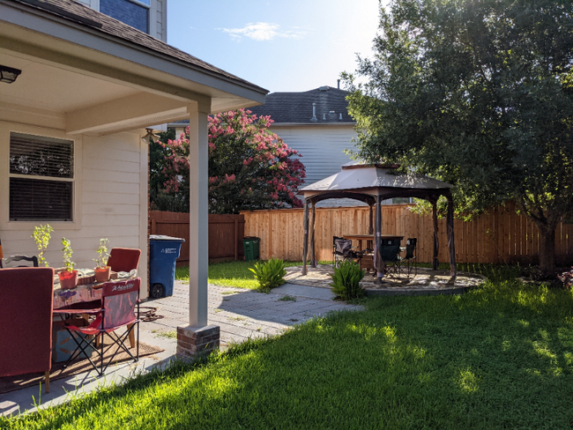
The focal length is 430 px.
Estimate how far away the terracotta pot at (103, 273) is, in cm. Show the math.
Edge pixels: (94, 270), (110, 270)
Physical span ≈ 18.4 cm
Apparent span = 110 - 94 = 16 px
Depth = focal length * physical span / apparent span = 430 * 18.4 / 16 = 494.5 cm
